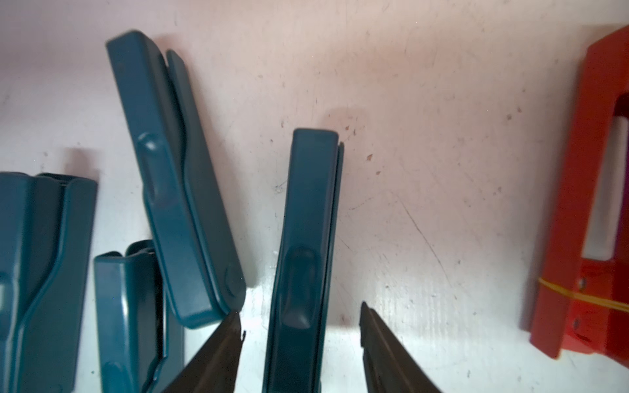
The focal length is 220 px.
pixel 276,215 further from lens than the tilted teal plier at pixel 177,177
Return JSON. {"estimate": true}
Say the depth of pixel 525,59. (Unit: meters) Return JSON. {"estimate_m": 0.121}
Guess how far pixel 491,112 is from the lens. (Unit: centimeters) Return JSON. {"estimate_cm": 12.3}
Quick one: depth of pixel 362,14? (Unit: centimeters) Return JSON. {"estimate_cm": 12.9}
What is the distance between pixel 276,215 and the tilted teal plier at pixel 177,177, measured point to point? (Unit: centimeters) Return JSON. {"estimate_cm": 5.6}
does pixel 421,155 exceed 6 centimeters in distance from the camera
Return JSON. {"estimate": true}
